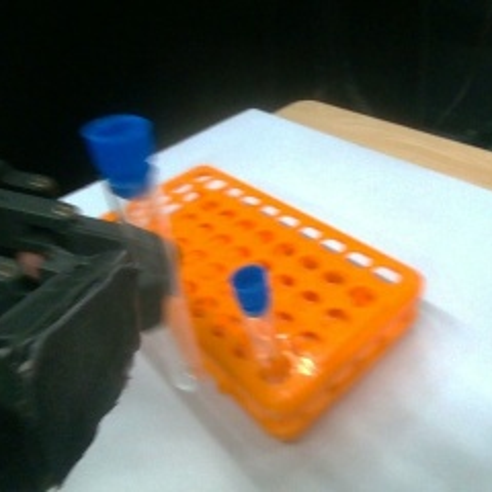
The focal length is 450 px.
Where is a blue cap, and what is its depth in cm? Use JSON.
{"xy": [117, 134], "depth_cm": 11.6}
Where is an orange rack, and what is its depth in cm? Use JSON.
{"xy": [345, 292], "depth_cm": 26.5}
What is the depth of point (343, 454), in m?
0.239
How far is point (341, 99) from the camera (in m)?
1.624
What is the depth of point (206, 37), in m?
1.231
